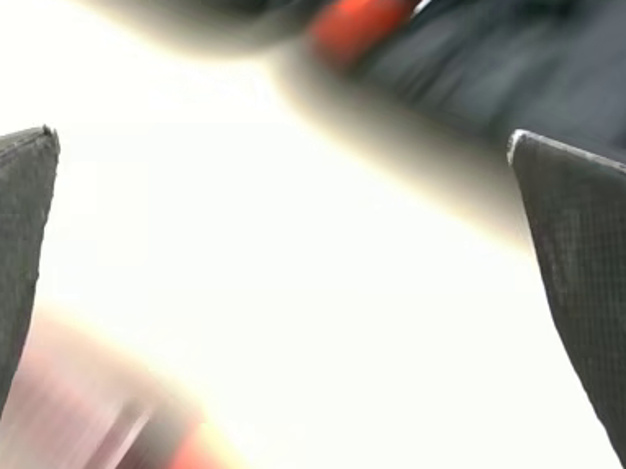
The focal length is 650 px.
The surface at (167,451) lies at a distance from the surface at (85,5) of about 0.20 meters.
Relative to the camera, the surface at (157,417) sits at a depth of 0.17 meters.
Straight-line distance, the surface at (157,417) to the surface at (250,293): 0.05 meters.
